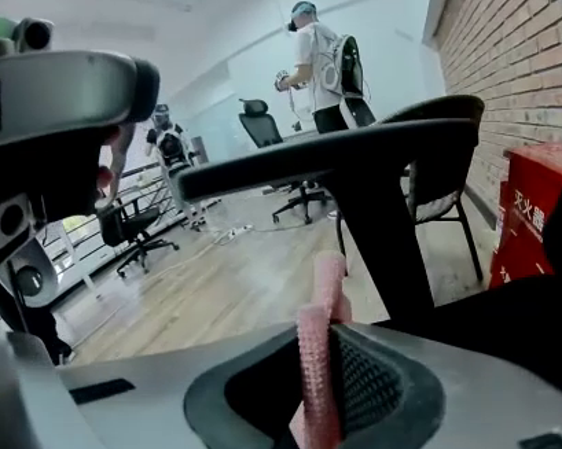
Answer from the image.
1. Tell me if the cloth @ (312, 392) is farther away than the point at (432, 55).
no
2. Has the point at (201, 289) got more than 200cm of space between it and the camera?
no
